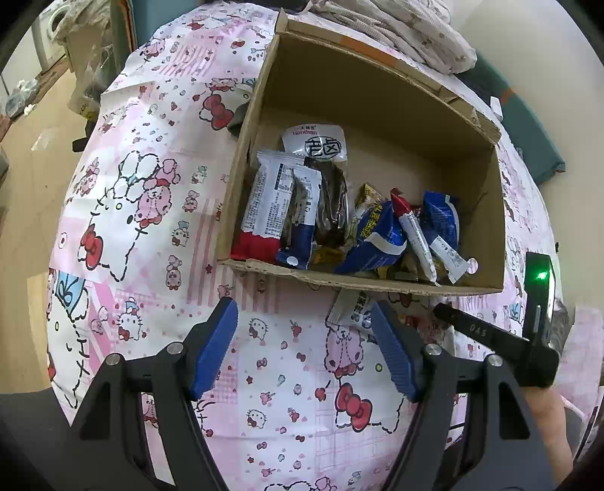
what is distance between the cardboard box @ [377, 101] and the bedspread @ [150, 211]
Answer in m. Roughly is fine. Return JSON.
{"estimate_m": 0.25}
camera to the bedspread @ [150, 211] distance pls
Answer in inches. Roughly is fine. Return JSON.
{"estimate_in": 7}
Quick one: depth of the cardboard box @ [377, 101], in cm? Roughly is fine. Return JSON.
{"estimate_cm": 20}
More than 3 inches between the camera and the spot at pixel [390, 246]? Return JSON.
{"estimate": true}
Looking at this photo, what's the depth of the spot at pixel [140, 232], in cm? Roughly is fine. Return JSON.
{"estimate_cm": 17}
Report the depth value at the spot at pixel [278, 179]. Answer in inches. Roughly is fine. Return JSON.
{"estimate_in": 8}
